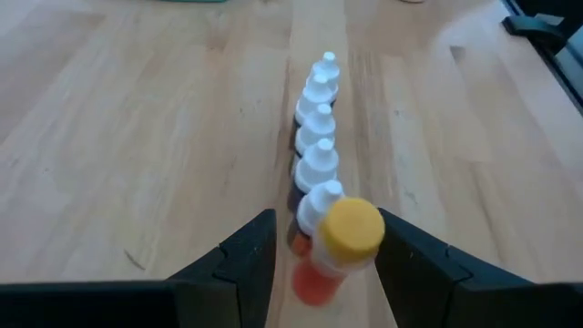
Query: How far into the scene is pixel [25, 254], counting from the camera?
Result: 12.2 cm
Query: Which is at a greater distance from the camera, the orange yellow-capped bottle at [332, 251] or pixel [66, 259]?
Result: pixel [66, 259]
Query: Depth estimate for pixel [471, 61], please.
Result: 25.5 cm
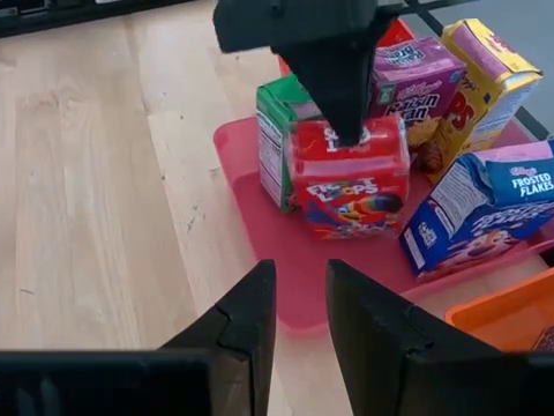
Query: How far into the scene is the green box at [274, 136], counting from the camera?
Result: 27.5 cm
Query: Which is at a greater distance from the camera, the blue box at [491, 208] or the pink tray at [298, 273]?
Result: the pink tray
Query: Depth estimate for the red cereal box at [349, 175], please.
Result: 22.6 cm
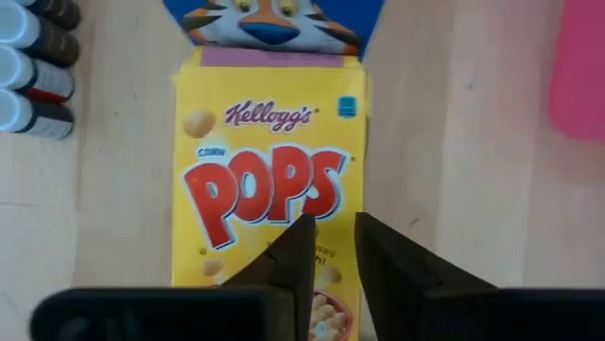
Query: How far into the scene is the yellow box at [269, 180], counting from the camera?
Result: 10.8 cm
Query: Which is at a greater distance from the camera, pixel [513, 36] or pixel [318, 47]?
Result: pixel [513, 36]
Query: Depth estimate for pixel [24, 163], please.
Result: 16.2 cm
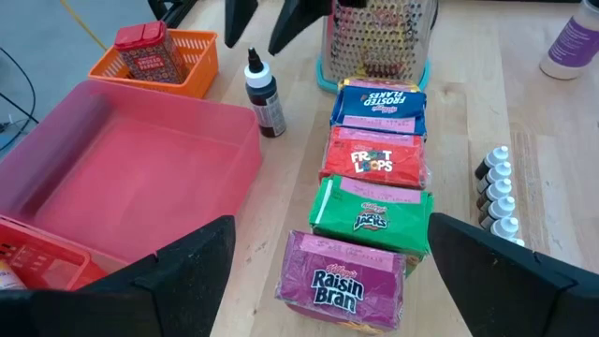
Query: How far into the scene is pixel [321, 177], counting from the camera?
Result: 21.8 cm
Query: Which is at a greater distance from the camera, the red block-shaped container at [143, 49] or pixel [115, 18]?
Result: pixel [115, 18]
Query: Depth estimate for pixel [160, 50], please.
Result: 40.0 cm
